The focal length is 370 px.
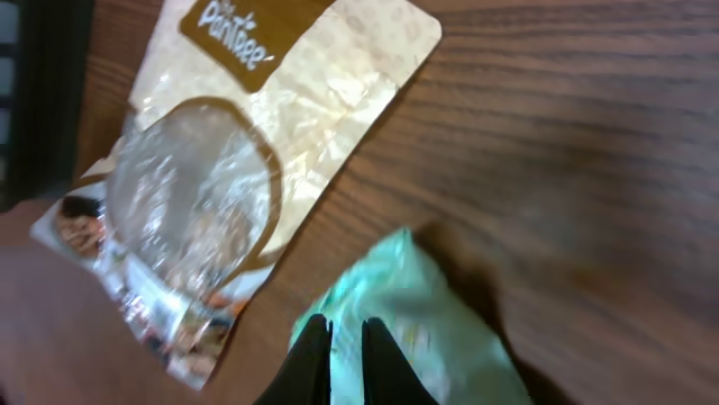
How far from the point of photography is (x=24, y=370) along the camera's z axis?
1.305ft

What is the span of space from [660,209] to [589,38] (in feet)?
0.18

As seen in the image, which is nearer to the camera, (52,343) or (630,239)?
(630,239)

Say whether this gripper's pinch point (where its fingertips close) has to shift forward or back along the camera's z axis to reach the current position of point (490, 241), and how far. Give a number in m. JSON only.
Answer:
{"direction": "forward", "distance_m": 0.032}

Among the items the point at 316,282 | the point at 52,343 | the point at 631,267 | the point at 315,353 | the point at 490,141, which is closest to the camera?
the point at 315,353

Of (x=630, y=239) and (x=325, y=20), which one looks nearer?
(x=630, y=239)

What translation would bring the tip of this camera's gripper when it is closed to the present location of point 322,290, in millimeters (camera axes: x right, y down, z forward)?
(-15, 7, 73)

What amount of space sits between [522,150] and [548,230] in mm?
27

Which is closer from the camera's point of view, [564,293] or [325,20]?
[564,293]

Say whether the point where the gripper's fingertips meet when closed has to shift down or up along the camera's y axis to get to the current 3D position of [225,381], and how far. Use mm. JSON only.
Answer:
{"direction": "down", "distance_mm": 69}

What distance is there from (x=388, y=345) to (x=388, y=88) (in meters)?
0.09

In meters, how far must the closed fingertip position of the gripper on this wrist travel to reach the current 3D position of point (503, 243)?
0.06

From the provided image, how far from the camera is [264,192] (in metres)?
0.16

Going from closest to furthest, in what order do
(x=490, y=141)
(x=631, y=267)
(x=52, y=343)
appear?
(x=631, y=267), (x=490, y=141), (x=52, y=343)

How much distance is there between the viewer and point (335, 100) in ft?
0.46

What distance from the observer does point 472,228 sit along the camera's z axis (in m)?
0.13

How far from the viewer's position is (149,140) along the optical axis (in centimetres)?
17.8

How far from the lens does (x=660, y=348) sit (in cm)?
10.2

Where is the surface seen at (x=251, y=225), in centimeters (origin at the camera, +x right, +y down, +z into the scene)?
(-4.7, 1.1, 16.4)

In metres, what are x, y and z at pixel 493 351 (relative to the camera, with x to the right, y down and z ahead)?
(0.045, 0.050, 0.119)

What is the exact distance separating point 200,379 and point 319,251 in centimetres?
11.2

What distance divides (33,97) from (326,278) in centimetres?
27.9

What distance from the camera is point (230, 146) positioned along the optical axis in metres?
0.16

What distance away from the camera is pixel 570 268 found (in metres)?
0.11

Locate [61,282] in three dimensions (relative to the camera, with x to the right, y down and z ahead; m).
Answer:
(-0.277, 0.077, 0.339)

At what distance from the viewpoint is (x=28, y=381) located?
389mm

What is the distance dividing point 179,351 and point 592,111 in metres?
0.22
